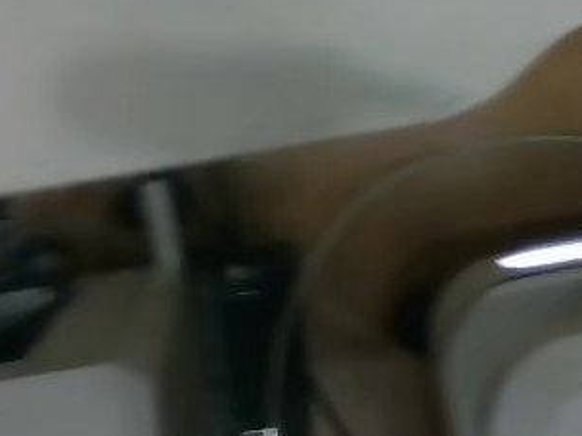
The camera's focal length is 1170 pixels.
Relative to the camera, pixel (347,362) is deeper than pixel (133,41) by 13.9 centimeters.
Measured from the camera, pixel (87,182) is 40.7 centimeters away.
Measured from the camera, the farther of pixel (542,209) and pixel (535,37) is pixel (542,209).
Along the camera's viewing axis, pixel (240,398) is 53.6 centimeters out.
Pixel (347,362) and pixel (123,425) sit about 14.9 centimeters from each other.
The range from the camera to pixel (123,425) is 41.2 centimeters.
